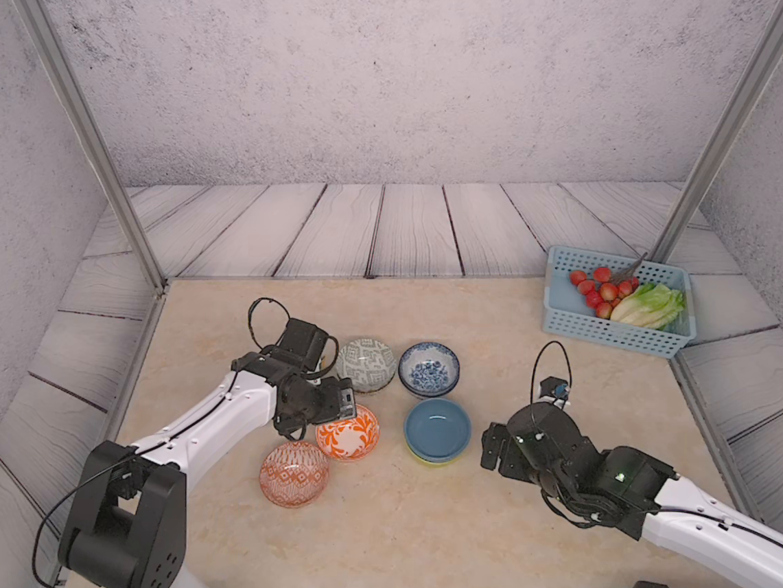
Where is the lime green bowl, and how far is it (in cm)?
(409, 448), 89.8 cm
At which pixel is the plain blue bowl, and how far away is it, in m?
(436, 430), 0.926 m
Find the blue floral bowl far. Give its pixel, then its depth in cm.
(427, 369), 103.8 cm
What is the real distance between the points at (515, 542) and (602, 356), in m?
0.45
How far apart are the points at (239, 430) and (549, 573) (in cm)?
56.5
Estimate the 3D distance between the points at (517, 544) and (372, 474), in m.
0.27
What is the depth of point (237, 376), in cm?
62.3
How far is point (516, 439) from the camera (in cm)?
61.0
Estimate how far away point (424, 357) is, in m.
1.04
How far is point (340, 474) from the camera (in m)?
0.93
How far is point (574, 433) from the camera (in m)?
0.59
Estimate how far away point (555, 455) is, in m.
0.59
